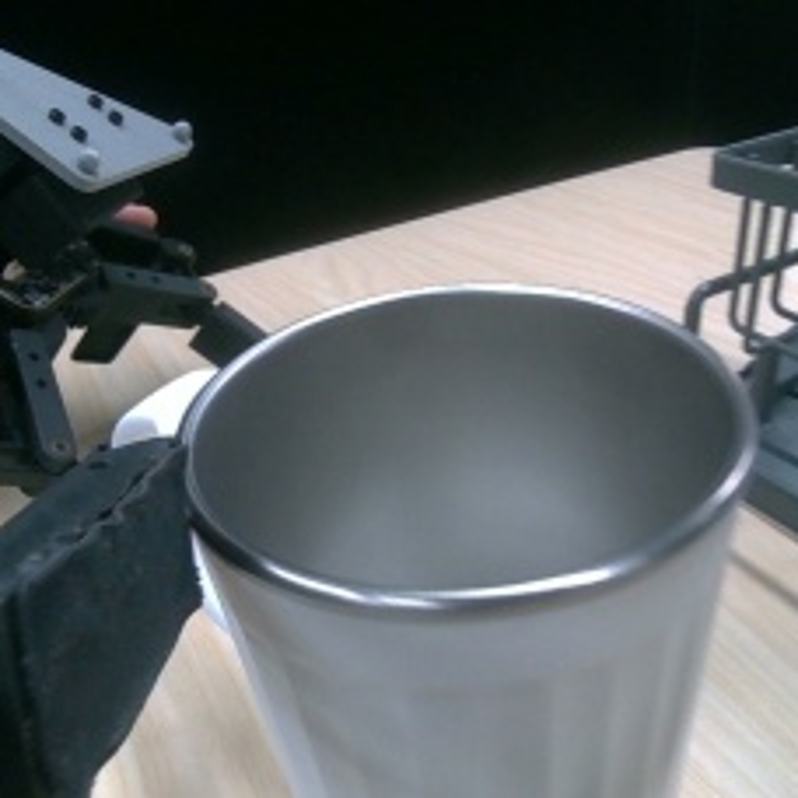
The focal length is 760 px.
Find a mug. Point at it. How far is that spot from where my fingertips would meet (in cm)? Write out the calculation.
Where the fingertips would meet: at (495, 478), depth ≈ 11.2 cm
Mug: at (470, 449), depth ≈ 15.9 cm
Ahead = object depth - fingertip depth = 15.9 - 11.2 = 4.7 cm
Right of the fingertips ≈ -0.1 cm
Down from the fingertips ≈ -0.3 cm
Distance = √(ahead² + right² + down²) = √(4.7² + (-0.1)² + (-0.3)²) = 4.7 cm
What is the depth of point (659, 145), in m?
1.362
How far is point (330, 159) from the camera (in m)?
0.989
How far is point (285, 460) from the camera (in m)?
0.141
